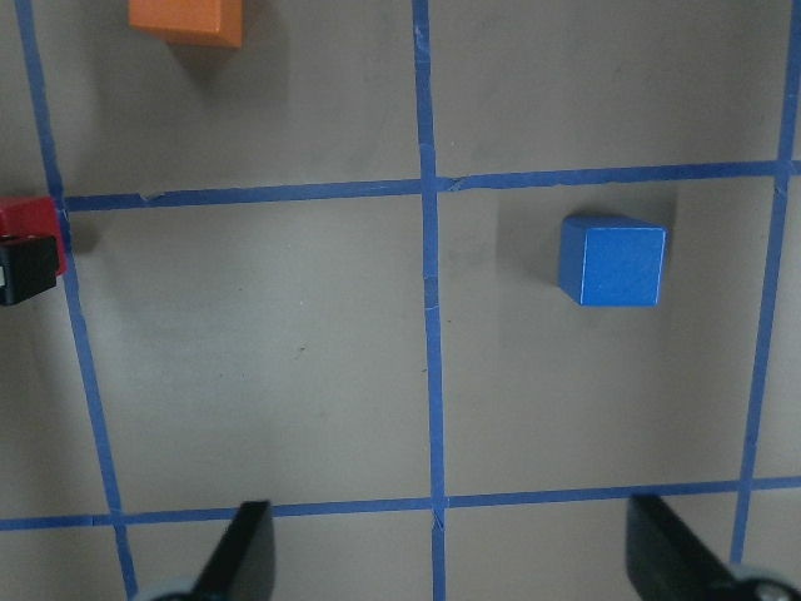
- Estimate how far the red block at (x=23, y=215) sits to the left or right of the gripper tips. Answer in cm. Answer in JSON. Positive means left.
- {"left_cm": 23.8}
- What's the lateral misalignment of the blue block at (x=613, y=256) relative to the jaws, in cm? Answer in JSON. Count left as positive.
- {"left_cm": -11.3}
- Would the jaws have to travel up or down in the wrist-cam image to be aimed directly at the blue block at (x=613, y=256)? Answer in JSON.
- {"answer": "up"}
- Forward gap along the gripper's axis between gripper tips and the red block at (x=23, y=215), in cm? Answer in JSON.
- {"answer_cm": 19.4}
